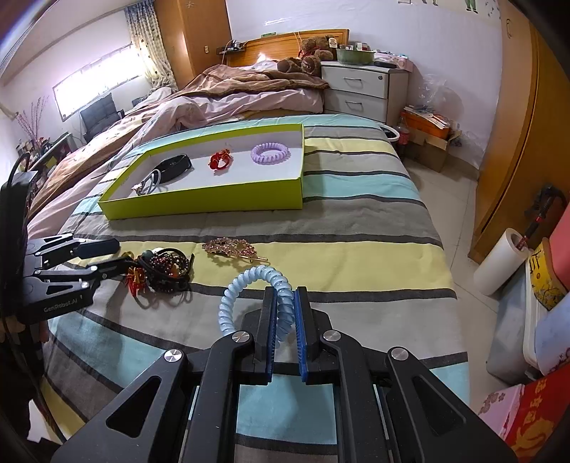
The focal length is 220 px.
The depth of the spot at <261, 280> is 16.2 cm.
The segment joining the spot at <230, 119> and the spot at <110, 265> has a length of 86.8 cm.
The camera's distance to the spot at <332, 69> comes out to 89.6 cm.
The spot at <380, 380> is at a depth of 5.7 cm.
